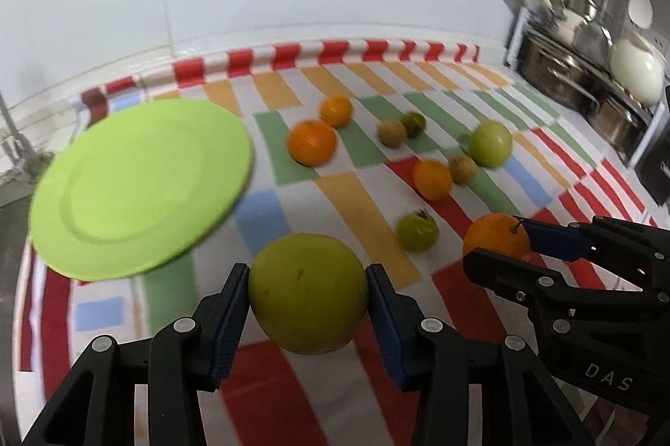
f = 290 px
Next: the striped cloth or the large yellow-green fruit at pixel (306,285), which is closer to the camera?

the large yellow-green fruit

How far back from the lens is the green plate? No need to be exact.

about 227 millimeters

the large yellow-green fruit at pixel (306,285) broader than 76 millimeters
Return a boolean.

false

